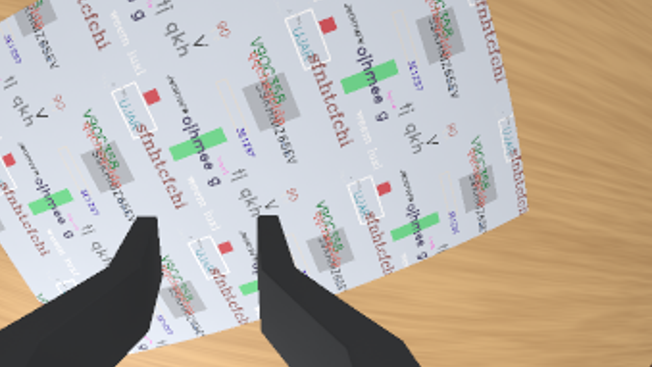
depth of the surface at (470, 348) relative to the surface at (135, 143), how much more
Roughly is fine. 10 centimetres
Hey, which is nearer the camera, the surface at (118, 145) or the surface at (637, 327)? the surface at (118, 145)
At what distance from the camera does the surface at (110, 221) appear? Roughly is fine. 23 centimetres
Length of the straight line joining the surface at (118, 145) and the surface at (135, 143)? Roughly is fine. 1 centimetre
